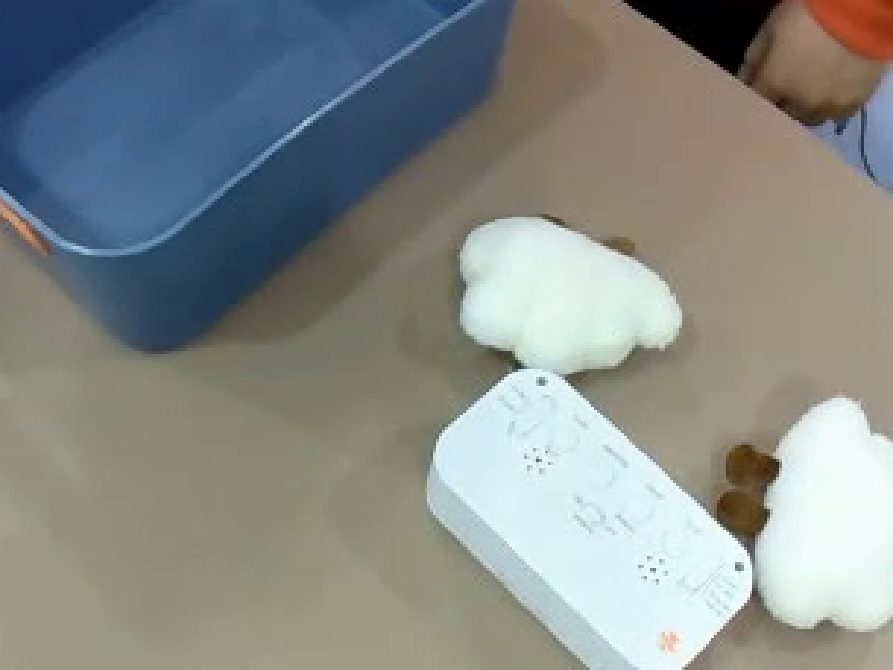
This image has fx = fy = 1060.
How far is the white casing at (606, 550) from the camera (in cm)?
42.1
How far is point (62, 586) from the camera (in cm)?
44.4
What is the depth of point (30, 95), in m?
0.532
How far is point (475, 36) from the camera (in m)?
0.480
